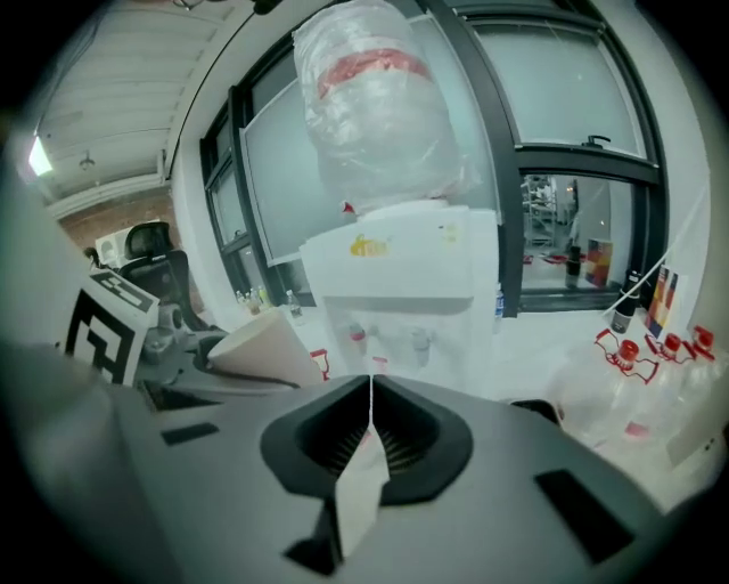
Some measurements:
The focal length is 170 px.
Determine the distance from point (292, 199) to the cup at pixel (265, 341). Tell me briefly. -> Somewhere around 119.0cm.
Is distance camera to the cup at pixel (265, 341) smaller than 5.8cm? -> no
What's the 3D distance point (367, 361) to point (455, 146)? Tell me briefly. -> Approximately 43.9cm.
